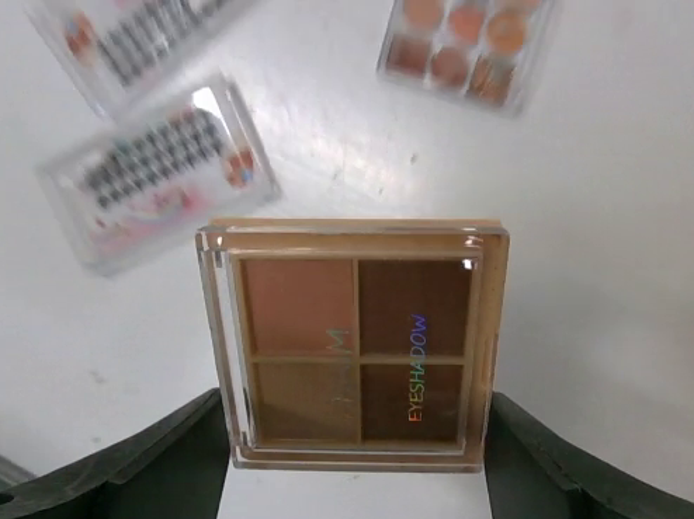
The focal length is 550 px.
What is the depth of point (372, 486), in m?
0.32
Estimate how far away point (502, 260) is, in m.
0.12
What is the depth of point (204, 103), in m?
0.28
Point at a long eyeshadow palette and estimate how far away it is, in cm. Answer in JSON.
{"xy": [354, 326], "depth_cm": 12.9}
